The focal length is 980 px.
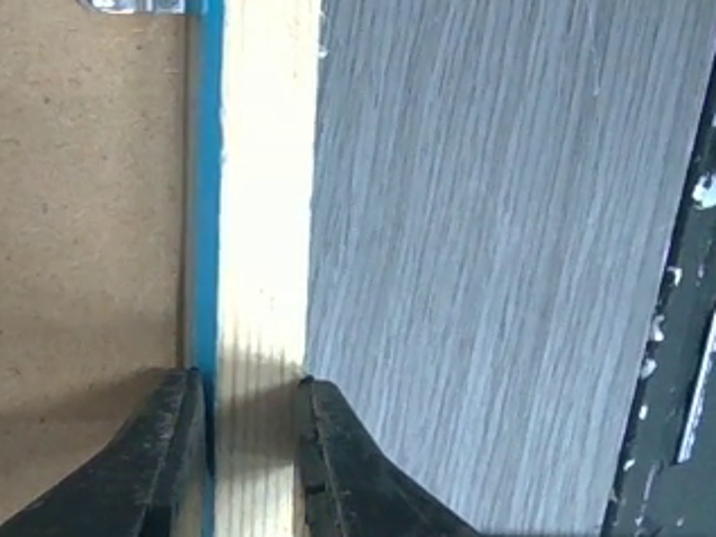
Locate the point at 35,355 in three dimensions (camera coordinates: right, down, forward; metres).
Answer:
(-0.046, 0.012, 0.136)

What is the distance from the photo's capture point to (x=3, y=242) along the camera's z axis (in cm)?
13.0

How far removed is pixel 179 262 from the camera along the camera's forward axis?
144mm

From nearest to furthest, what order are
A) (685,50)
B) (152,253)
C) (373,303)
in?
(152,253), (373,303), (685,50)

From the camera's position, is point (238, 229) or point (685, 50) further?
point (685, 50)

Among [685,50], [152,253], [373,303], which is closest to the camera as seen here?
[152,253]

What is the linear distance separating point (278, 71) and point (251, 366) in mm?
44

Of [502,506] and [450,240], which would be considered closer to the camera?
[450,240]

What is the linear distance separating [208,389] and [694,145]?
0.122m

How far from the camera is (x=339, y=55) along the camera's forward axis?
0.162 m

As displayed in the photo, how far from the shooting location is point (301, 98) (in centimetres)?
14.3

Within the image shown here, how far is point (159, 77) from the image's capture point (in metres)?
0.136

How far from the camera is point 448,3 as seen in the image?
171mm

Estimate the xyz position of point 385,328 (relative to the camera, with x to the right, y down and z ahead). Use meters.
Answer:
(0.004, 0.011, 0.179)

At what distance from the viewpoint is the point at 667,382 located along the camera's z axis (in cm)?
22.4

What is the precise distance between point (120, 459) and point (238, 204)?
4.9 cm

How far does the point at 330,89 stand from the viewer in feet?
0.533

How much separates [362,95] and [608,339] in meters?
0.082

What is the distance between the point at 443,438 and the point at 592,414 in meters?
0.039

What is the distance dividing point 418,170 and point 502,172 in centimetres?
1.9

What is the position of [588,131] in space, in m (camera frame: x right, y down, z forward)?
(0.044, -0.027, 0.196)

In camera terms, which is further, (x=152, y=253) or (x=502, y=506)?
(x=502, y=506)

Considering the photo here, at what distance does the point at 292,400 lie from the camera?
152 millimetres
